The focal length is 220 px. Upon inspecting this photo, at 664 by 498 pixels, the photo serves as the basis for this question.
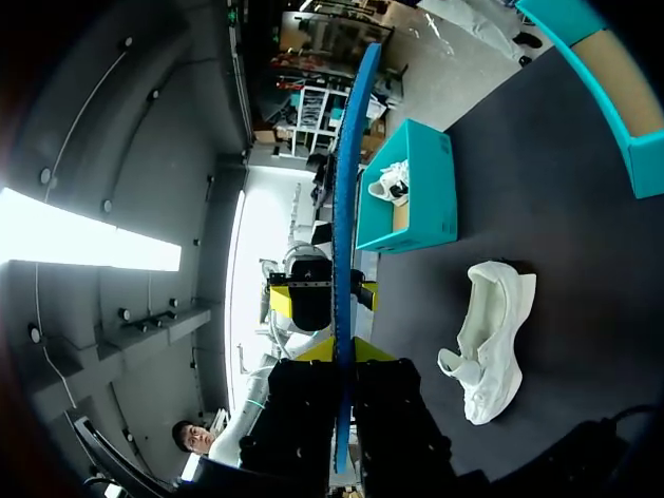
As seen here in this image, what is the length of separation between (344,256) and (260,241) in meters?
4.692

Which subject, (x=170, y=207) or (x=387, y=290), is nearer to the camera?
(x=387, y=290)

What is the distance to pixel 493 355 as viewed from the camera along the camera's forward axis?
0.724ft

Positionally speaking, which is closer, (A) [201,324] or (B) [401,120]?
(B) [401,120]

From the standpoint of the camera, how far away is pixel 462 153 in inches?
17.34

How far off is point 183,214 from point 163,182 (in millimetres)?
967

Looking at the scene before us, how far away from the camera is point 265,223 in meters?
4.562

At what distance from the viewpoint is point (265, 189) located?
4.652 meters

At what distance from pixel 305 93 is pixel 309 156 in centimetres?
181.6

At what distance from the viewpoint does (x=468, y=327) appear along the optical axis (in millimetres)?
286

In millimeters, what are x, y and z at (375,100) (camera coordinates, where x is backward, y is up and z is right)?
(-2715, 2208, 601)

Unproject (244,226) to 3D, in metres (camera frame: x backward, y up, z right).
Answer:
(-4.530, 0.497, -1.897)

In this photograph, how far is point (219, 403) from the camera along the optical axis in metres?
3.988

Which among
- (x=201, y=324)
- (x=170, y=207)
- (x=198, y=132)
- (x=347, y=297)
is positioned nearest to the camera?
(x=347, y=297)

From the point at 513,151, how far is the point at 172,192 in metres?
4.151

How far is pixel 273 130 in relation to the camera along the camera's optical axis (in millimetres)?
4084

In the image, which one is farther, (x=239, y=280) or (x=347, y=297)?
(x=239, y=280)

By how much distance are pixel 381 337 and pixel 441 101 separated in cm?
215.6

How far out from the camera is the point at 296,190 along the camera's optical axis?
4.235 metres

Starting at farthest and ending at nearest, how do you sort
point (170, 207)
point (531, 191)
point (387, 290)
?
point (170, 207) > point (387, 290) > point (531, 191)

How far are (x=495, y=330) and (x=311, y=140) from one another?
15.448 feet

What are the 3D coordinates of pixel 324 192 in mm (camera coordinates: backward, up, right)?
(-3630, 944, -129)

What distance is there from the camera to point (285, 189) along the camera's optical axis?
183.76 inches
